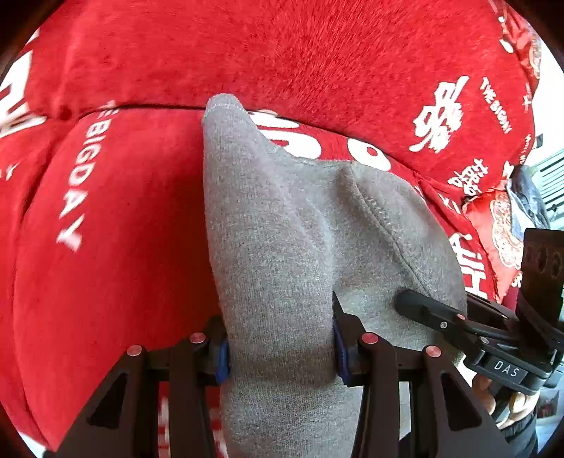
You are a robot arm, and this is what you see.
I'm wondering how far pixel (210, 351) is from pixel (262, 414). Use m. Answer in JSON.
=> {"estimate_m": 0.034}
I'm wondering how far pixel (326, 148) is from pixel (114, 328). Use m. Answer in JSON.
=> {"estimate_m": 0.349}
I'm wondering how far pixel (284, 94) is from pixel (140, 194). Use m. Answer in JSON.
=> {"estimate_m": 0.215}
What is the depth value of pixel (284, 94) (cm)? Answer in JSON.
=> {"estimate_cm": 24.3}
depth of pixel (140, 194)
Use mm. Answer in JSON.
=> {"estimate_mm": 177}
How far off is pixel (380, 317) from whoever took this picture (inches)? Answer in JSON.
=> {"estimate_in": 5.1}
